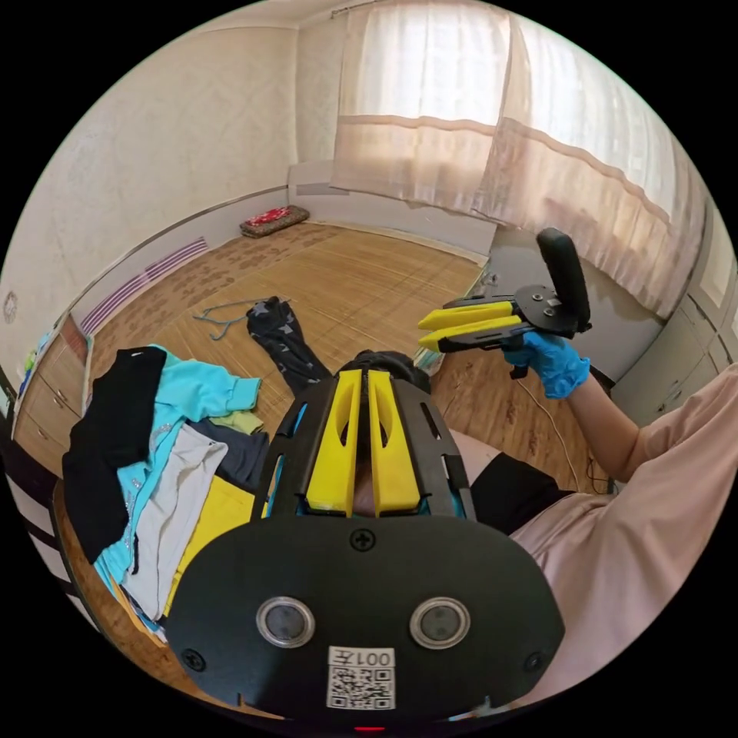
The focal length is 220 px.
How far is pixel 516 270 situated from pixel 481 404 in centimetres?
95.5

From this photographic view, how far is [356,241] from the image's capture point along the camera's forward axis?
117.9 cm

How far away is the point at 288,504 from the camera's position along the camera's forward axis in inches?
2.28

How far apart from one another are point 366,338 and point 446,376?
740mm

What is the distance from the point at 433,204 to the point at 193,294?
1496mm

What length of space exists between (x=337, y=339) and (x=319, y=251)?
759 millimetres

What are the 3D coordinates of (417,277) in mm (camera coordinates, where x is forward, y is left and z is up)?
(908, -207, 433)

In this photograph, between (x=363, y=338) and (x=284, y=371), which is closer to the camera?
(x=284, y=371)

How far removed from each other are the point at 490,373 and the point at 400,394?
1.358 meters

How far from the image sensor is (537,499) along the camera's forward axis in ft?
0.881

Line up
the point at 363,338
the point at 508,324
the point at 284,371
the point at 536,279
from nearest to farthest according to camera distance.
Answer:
1. the point at 508,324
2. the point at 284,371
3. the point at 363,338
4. the point at 536,279

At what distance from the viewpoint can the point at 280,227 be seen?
55.84 inches

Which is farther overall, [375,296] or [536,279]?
[536,279]

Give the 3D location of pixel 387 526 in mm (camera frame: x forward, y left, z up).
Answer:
(49, -4, -41)

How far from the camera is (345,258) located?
3.347ft

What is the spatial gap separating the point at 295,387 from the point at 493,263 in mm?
1486

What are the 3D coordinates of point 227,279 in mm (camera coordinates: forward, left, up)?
(941, 771, 501)

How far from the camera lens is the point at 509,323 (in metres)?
0.187

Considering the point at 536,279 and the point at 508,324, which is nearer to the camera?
the point at 508,324

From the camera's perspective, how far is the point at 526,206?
2.623 feet

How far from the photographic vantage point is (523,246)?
1.051 m

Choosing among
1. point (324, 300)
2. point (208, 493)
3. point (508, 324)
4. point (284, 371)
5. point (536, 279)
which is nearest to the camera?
point (508, 324)

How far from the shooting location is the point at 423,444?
7.9 centimetres
